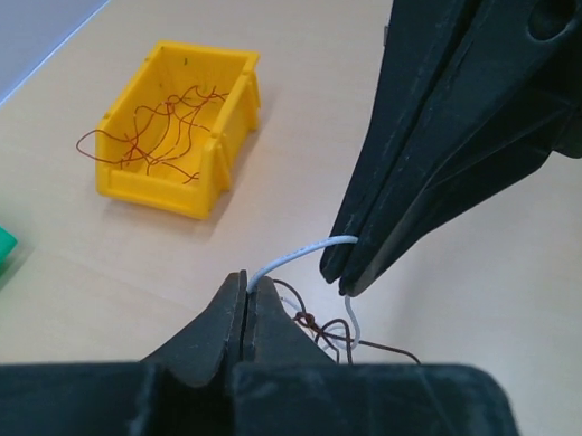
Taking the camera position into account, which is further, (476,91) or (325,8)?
(325,8)

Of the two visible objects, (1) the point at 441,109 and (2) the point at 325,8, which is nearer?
(1) the point at 441,109

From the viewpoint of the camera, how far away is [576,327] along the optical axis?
14.11 inches

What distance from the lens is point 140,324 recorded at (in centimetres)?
37.1

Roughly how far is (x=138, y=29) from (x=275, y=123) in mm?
289

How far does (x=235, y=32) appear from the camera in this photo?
0.610 m

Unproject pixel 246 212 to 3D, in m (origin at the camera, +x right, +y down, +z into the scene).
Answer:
(-0.044, -0.005, 0.435)

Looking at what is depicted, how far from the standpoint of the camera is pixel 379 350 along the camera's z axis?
1.154 ft

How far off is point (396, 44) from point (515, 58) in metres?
0.027

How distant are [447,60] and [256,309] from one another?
0.237 feet

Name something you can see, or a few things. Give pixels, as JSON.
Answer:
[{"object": "reddish-brown knot", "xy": [310, 323]}, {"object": "white cable", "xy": [299, 253]}]

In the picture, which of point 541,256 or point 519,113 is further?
point 541,256

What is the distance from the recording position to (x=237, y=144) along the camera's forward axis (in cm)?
46.3

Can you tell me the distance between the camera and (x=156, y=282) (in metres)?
0.395

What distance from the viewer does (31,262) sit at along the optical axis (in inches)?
16.21

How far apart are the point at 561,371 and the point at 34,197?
0.519 m

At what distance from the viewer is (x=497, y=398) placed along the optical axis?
0.033 m

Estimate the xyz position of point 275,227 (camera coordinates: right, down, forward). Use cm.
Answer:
(-1.5, 0.9, 42.4)
